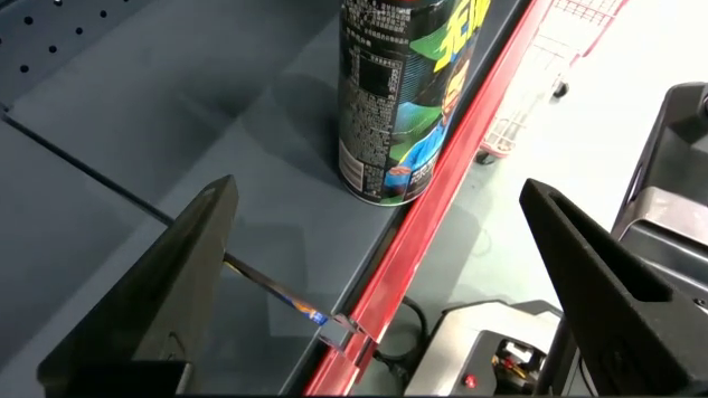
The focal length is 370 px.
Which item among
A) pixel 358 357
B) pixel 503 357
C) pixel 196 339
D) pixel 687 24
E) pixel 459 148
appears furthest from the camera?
pixel 687 24

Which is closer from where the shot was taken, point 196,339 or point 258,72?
point 196,339

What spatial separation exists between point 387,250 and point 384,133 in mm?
85

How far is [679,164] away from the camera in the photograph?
43.9cm

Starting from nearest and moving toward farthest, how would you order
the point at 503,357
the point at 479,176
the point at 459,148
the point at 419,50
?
1. the point at 419,50
2. the point at 459,148
3. the point at 503,357
4. the point at 479,176

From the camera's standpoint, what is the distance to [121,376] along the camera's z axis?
0.063m

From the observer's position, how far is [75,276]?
22.3 centimetres

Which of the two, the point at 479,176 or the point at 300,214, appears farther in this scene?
the point at 479,176

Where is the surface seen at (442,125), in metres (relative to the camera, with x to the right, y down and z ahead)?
(0.048, -0.040, 0.206)

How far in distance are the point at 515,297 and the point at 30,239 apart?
1.183 m

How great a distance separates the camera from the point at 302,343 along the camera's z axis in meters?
0.208

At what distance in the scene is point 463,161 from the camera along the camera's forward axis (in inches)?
11.80

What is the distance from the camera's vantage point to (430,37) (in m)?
0.144

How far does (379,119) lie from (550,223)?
9.7cm

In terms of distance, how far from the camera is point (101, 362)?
0.065m

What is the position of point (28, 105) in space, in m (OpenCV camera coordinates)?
(-0.246, -0.071, 0.281)

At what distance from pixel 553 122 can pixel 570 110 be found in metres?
0.106

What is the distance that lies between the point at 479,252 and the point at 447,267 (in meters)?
0.123

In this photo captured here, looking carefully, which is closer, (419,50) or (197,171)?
(419,50)

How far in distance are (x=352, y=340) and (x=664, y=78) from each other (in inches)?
79.28

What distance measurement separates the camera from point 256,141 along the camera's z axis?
27.4 cm

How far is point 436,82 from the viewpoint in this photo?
16.7 cm

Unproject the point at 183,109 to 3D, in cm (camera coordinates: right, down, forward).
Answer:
(-13.1, -6.9, 28.6)
